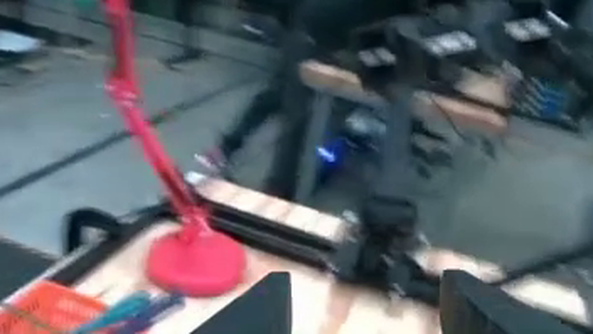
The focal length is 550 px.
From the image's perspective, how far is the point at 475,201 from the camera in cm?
303.9

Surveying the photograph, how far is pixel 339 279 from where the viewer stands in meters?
0.858

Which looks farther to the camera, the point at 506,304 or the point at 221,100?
the point at 221,100

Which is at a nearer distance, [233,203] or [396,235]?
[396,235]

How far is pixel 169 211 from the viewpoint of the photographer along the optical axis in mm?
930

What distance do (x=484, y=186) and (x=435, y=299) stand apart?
2612 mm

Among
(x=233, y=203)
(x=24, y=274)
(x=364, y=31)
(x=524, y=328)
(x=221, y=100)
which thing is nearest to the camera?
(x=524, y=328)

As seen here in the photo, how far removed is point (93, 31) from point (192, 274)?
4.414 metres

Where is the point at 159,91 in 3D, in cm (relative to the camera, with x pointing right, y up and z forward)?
(-98.5, 53.5, 403.1)

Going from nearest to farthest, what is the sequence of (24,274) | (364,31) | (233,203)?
(364,31), (24,274), (233,203)

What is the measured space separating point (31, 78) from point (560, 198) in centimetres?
370.5

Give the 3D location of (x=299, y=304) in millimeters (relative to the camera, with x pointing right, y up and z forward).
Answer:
(4, -200, 783)

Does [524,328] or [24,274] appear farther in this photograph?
[24,274]

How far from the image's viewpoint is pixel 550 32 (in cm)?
51.2

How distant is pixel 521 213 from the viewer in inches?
117.73

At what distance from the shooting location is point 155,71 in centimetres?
434.0

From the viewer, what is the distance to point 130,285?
2.484 ft

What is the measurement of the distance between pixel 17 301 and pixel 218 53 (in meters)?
3.843

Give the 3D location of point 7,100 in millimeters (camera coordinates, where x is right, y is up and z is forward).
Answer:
(-1838, 419, 3585)

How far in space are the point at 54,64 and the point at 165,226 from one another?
12.950 feet

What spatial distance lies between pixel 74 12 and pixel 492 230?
3707mm

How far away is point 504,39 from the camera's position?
494 millimetres

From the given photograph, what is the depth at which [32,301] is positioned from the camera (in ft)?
2.088
